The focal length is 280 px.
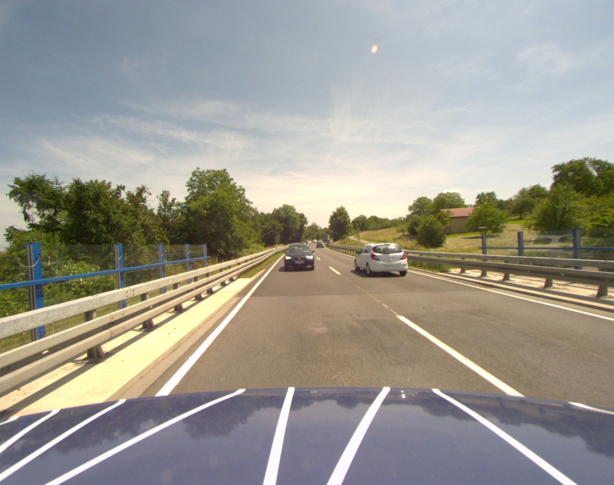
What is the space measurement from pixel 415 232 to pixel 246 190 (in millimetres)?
35792

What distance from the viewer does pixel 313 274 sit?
16.4m

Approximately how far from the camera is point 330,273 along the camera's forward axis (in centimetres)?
1713

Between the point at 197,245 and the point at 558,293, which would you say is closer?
the point at 558,293

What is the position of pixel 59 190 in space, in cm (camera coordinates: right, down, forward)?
(-1912, -396, 2068)

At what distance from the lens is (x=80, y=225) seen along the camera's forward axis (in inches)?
823

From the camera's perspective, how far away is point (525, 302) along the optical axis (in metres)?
7.92

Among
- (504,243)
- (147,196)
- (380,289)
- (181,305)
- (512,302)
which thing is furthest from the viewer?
(504,243)

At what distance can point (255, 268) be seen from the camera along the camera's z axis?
17.1 metres

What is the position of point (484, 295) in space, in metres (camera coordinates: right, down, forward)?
(5.67, 1.74, 9.41)

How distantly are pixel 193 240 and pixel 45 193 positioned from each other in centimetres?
1768

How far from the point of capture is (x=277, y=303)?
794cm

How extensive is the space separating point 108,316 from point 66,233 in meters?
20.7

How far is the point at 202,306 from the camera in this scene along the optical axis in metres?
7.35

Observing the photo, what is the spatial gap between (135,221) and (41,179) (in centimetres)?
678

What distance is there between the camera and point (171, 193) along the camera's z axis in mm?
35345

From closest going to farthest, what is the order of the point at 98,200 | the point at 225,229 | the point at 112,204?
the point at 98,200 → the point at 112,204 → the point at 225,229

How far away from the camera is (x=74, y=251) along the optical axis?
60.7 ft

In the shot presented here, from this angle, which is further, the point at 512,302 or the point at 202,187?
the point at 202,187

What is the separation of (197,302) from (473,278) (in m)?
11.4

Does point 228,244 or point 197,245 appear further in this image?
point 197,245

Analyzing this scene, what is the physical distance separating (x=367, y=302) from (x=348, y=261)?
19.1 m

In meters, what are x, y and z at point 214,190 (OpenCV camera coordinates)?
(-12.43, -6.89, 36.89)
